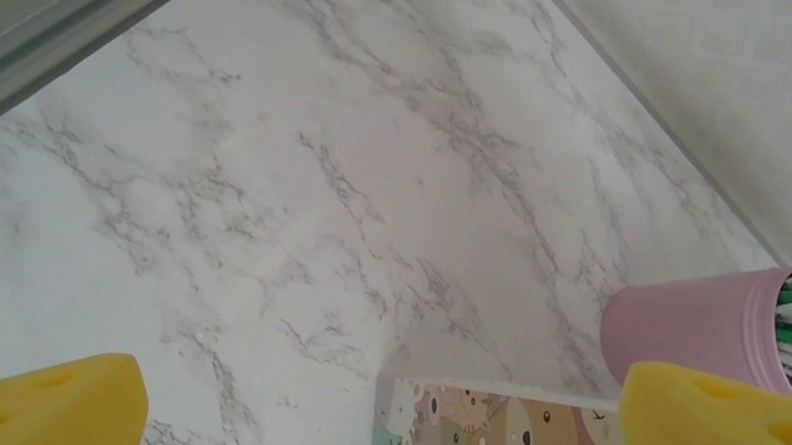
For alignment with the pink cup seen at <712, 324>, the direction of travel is right.
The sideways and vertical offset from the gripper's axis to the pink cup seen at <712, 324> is 25.4 centimetres to the right and 19.6 centimetres down.
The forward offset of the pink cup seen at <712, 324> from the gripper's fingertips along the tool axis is 25.4 centimetres.
